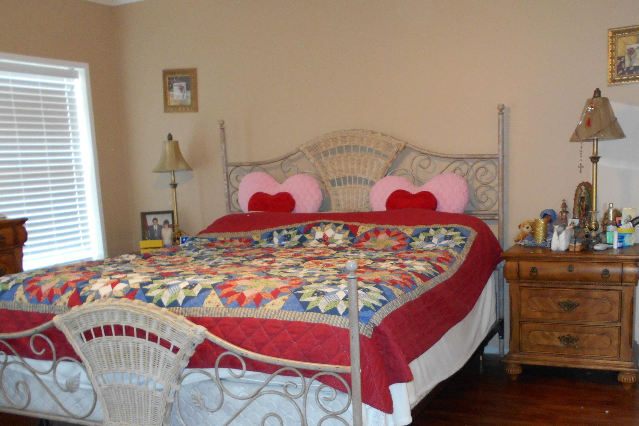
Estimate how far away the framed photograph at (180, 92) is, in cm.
485.8
